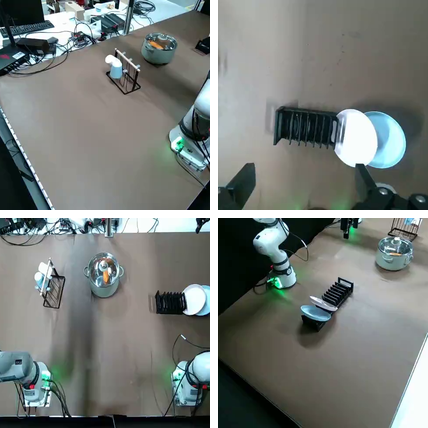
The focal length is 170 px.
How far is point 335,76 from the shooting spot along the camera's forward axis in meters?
0.59

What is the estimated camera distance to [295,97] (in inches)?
23.85

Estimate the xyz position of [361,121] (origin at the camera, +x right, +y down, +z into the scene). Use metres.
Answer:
(0.121, 0.052, 0.544)

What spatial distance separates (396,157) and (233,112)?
0.58 metres

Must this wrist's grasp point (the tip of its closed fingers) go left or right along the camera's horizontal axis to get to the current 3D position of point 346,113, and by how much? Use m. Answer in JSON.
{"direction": "right", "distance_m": 0.094}

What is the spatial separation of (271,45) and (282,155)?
40.2 centimetres

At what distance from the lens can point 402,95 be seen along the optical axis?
0.61 meters

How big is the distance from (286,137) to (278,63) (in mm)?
262

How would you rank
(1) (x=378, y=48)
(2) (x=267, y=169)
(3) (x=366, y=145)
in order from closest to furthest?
(3) (x=366, y=145), (1) (x=378, y=48), (2) (x=267, y=169)

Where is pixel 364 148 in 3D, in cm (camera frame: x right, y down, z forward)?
(12.9, 13.4, 52.9)

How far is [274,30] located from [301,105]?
27.1 centimetres

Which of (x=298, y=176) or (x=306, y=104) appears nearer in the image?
(x=306, y=104)

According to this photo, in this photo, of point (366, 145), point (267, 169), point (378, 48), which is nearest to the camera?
point (366, 145)

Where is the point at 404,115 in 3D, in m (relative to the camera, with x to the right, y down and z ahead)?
(0.295, 0.039, 0.623)

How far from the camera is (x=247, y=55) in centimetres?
57.8

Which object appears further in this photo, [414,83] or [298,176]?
[298,176]

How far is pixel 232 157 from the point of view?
0.64 meters

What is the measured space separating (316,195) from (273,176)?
0.620 feet

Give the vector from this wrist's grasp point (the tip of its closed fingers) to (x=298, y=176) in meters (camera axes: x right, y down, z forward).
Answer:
(-0.082, 0.227, 0.502)

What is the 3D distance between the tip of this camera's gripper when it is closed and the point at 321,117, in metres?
0.43

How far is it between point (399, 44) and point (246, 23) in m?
0.52

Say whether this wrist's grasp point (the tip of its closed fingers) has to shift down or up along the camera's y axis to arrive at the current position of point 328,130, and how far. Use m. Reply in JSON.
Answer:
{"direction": "down", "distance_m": 0.032}

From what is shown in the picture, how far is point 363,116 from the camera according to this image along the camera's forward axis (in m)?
0.53

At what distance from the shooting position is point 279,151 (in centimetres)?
63.8

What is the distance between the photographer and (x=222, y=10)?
21.70 inches

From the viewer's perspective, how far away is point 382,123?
563mm
